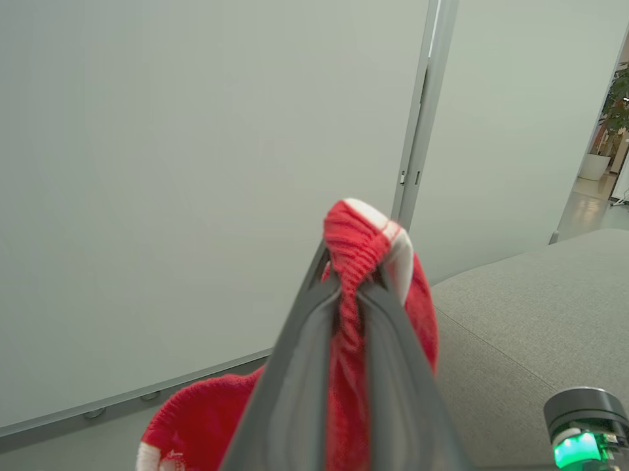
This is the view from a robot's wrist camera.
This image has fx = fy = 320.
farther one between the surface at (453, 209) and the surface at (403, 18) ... the surface at (453, 209)
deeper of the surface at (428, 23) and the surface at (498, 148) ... the surface at (498, 148)
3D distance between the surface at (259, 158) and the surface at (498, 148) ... 723 millimeters
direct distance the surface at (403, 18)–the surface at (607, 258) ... 710 millimeters
